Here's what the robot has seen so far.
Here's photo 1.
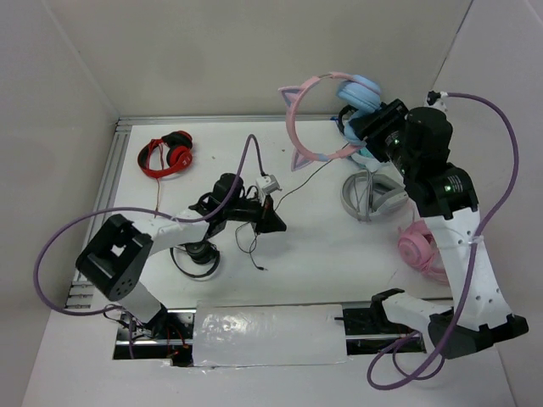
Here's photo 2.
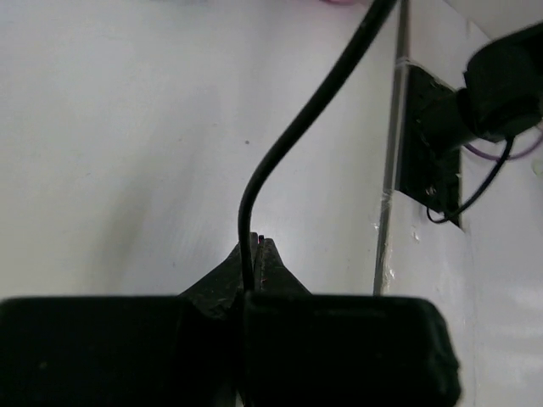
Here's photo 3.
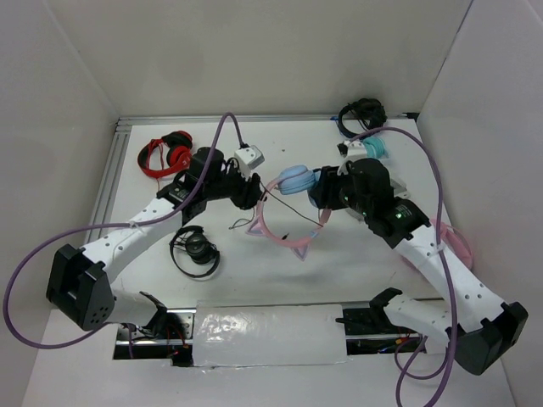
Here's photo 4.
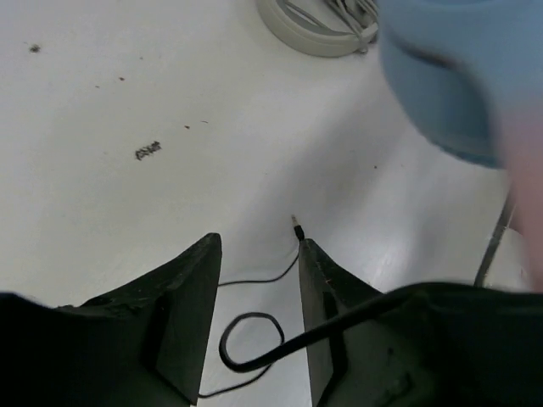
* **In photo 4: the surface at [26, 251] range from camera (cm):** 31.3
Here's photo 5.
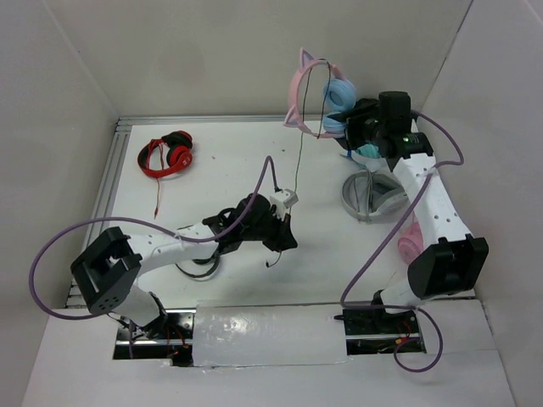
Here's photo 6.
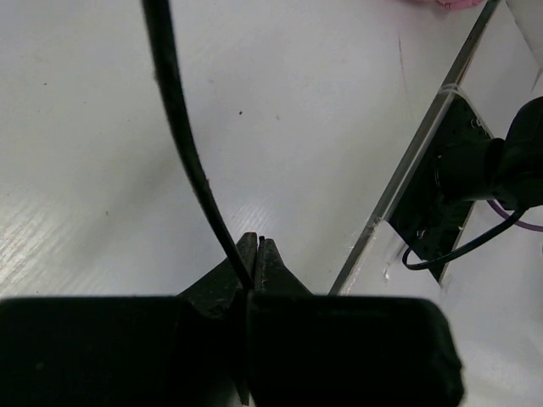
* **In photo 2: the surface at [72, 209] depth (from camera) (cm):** 22.0
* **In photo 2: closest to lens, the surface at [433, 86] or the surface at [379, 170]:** surface at [379, 170]
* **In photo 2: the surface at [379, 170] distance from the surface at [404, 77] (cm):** 15.6
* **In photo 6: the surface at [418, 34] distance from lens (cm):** 38.3
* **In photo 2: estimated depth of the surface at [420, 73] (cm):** 45.3
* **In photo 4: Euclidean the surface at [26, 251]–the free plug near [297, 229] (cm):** 26.5
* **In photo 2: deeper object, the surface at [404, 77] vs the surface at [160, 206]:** surface at [404, 77]
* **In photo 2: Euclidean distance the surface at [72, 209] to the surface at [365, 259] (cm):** 25.6
